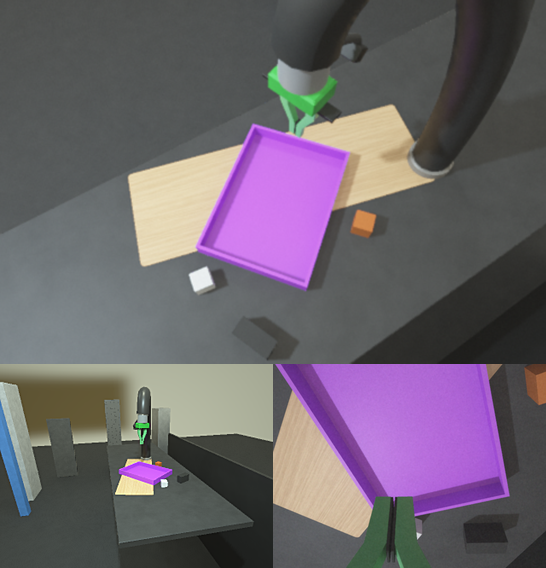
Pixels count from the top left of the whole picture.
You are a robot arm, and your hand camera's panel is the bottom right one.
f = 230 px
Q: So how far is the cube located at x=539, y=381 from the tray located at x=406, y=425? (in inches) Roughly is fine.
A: My estimate is 6 in.
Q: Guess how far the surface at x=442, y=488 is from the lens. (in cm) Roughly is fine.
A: Around 38 cm.
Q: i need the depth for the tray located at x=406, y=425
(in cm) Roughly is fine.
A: Close to 32 cm.
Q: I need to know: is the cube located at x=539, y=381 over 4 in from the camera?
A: Yes
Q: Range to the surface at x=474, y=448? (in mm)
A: Roughly 332 mm from the viewpoint.
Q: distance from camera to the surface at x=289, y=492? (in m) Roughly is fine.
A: Its depth is about 0.41 m.
